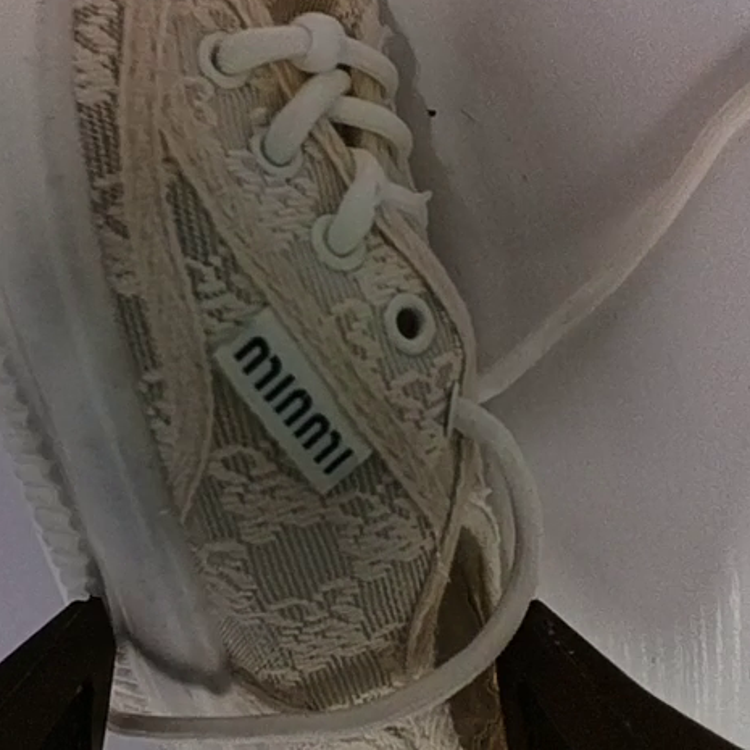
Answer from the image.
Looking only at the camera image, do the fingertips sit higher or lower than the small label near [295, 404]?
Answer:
Lower.
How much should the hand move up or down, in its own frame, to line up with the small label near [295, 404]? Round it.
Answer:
Up: 5 cm.
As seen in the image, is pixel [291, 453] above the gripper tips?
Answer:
Yes.
